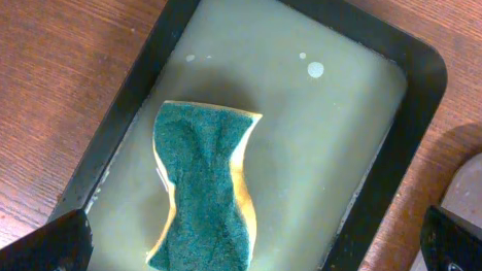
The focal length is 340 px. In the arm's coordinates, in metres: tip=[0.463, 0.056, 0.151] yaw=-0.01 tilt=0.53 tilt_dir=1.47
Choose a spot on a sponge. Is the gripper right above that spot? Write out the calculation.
Sponge: at (201, 251)
Going straight down, the gripper lands at: (245, 167)
Gap right in the picture ≈ -0.028 m
Gap up in the picture ≈ -0.051 m
Picture right, in the arm's axes = (cos(yaw), sin(yaw)) = (cos(-0.01), sin(-0.01)) = (1.000, -0.010)
Picture up, in the arm's axes = (-sin(yaw), cos(yaw)) = (0.010, 1.000)
Move = gap right × picture right + gap up × picture up = -0.028 × (1.000, -0.010) + (-0.051) × (0.010, 1.000) = (-0.029, -0.051) m
New position = tip + move = (0.463, 0.056) + (-0.029, -0.051) = (0.434, 0.005) m
Length of the move = √((-0.029)² + (-0.051)²) = 0.059 m
Lined up (within 0.02 m)? 0.059 ≥ 0.02, so no
